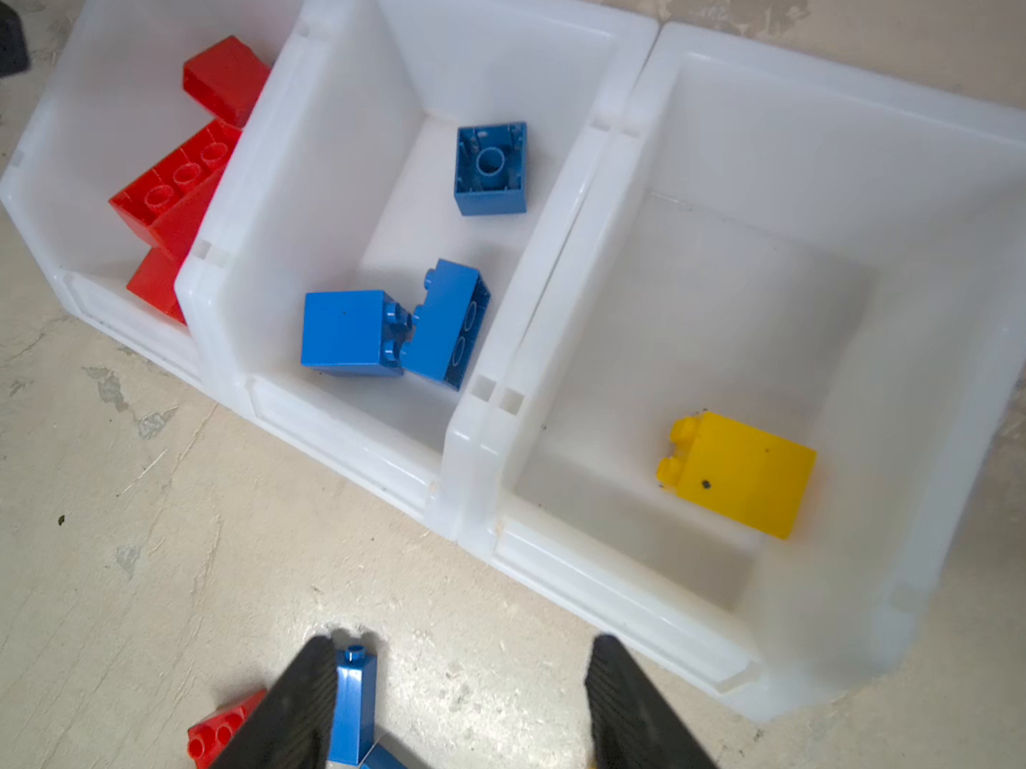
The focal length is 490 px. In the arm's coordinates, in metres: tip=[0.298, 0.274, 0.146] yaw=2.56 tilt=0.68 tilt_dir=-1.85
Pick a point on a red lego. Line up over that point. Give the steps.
Red lego: at (224, 76)
Spot straight below the gripper: (517, 580)
Offset right in the image ≈ -0.135 m
Offset up in the image ≈ 0.218 m
Image right, in the arm's axes = (cos(yaw), sin(yaw)) = (cos(2.56), sin(2.56)) = (-0.836, 0.549)
Image up, in the arm's axes = (-sin(yaw), cos(yaw)) = (-0.549, -0.836)
Move = offset right * image right + offset up * image up = -0.135 * (-0.836, 0.549) + 0.218 * (-0.549, -0.836) = (-0.007, -0.256) m
New position = tip + move = (0.298, 0.274) + (-0.007, -0.256) = (0.291, 0.018) m
Distance to move = sqrt((-0.007)^2 + (-0.256)^2) = 0.256 m
Lined up already (within 0.02 m)? 0.256 >= 0.02, so no
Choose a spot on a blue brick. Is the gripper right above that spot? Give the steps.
Blue brick: at (449, 318)
Spot straight below the gripper: (517, 580)
Offset right in the image ≈ -0.027 m
Offset up in the image ≈ 0.099 m
Image right, in the arm's axes = (cos(yaw), sin(yaw)) = (cos(2.56), sin(2.56)) = (-0.836, 0.549)
Image up, in the arm's axes = (-sin(yaw), cos(yaw)) = (-0.549, -0.836)
Move = offset right * image right + offset up * image up = -0.027 * (-0.836, 0.549) + 0.099 * (-0.549, -0.836) = (-0.032, -0.098) m
New position = tip + move = (0.298, 0.274) + (-0.032, -0.098) = (0.266, 0.176) m
Distance to move = sqrt((-0.032)^2 + (-0.098)^2) = 0.103 m
Lined up (within 0.02 m)? 0.103 >= 0.02, so no
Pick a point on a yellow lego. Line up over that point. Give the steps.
Yellow lego: at (735, 470)
Spot straight below the gripper: (517, 580)
Offset right in the image ≈ 0.079 m
Offset up in the image ≈ 0.038 m
Image right, in the arm's axes = (cos(yaw), sin(yaw)) = (cos(2.56), sin(2.56)) = (-0.836, 0.549)
Image up, in the arm's axes = (-sin(yaw), cos(yaw)) = (-0.549, -0.836)
Move = offset right * image right + offset up * image up = 0.079 * (-0.836, 0.549) + 0.038 * (-0.549, -0.836) = (-0.087, 0.012) m
New position = tip + move = (0.298, 0.274) + (-0.087, 0.012) = (0.211, 0.286) m
Distance to move = sqrt((-0.087)^2 + 0.012^2) = 0.088 m
Lined up already (within 0.02 m)? 0.088 >= 0.02, so no
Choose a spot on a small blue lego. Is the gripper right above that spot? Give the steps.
Small blue lego: at (492, 147)
Spot straight below the gripper: (517, 580)
Offset right in the image ≈ -0.007 m
Offset up in the image ≈ 0.175 m
Image right, in the arm's axes = (cos(yaw), sin(yaw)) = (cos(2.56), sin(2.56)) = (-0.836, 0.549)
Image up, in the arm's axes = (-sin(yaw), cos(yaw)) = (-0.549, -0.836)
Move = offset right * image right + offset up * image up = -0.007 * (-0.836, 0.549) + 0.175 * (-0.549, -0.836) = (-0.090, -0.150) m
New position = tip + move = (0.298, 0.274) + (-0.090, -0.150) = (0.208, 0.124) m
Distance to move = sqrt((-0.090)^2 + (-0.150)^2) = 0.175 m
Lined up (within 0.02 m)? 0.175 >= 0.02, so no
